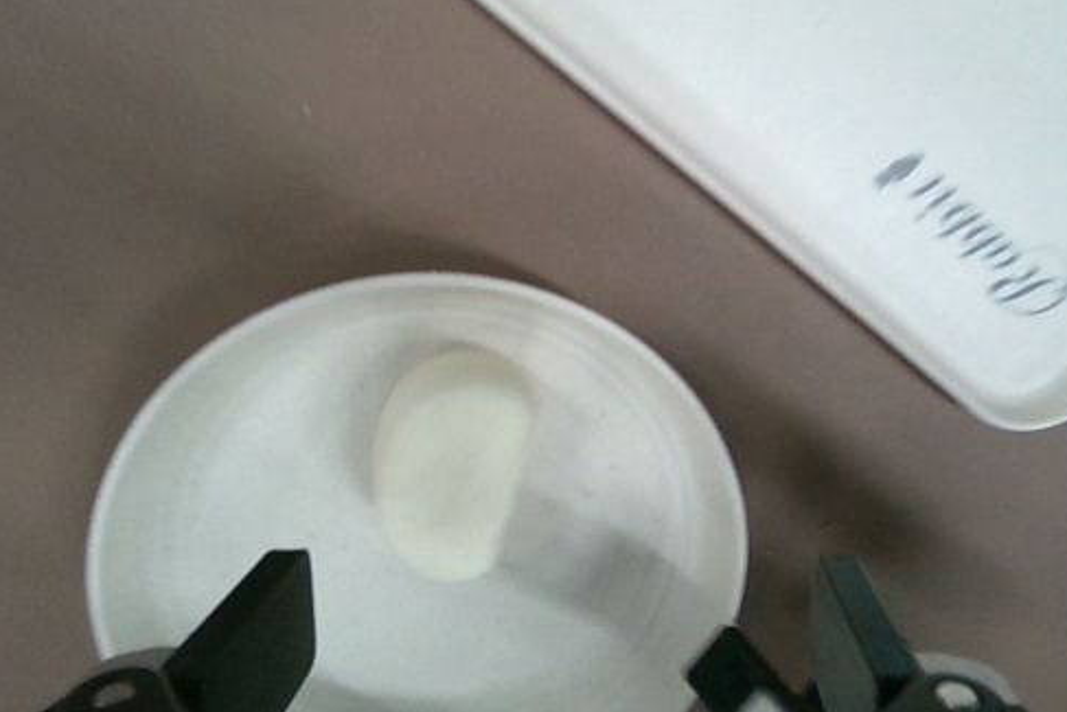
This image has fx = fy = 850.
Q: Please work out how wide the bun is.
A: 4.8 cm, roughly.
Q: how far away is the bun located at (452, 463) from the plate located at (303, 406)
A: Estimated: 4.8 cm.
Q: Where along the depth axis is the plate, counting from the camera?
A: Close to 25.3 cm.
